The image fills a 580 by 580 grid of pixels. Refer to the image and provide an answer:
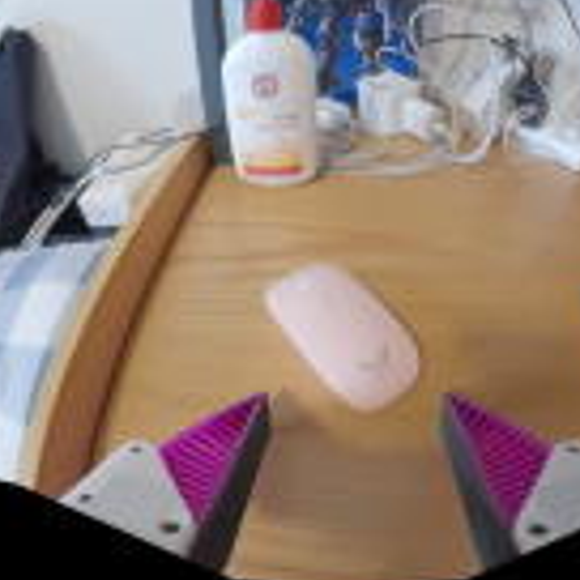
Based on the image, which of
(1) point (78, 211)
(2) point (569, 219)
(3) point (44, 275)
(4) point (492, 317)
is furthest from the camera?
(1) point (78, 211)

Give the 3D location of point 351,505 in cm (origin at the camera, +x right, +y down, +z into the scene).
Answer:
(2.8, 11.6, 17.4)

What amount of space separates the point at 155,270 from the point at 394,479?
0.242 metres

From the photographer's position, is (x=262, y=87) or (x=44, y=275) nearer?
(x=262, y=87)

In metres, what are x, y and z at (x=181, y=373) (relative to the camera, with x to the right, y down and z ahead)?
(-0.074, 0.056, 0.240)

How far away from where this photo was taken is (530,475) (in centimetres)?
8.0

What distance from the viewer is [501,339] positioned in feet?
0.745

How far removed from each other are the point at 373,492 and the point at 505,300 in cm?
17.2

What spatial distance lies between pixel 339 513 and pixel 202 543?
12.4cm

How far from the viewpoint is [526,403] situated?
0.193 m

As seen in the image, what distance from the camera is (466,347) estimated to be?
22.8 cm

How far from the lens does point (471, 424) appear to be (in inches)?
4.75

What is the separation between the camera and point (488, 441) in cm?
10.7

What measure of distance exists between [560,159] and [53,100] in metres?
0.927

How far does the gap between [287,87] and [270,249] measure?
0.453 feet

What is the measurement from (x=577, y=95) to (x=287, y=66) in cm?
50.9

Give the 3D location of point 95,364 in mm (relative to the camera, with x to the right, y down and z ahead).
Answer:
(-132, 52, 222)

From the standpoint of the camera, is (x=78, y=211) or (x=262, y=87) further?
(x=78, y=211)

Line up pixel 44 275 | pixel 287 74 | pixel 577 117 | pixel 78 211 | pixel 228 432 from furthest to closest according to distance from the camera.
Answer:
pixel 78 211 > pixel 577 117 > pixel 44 275 > pixel 287 74 > pixel 228 432

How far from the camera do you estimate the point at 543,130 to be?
360 millimetres

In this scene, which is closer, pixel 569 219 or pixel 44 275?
pixel 569 219

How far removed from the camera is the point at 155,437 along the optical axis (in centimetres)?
21.1

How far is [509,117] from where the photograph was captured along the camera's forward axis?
0.370 m
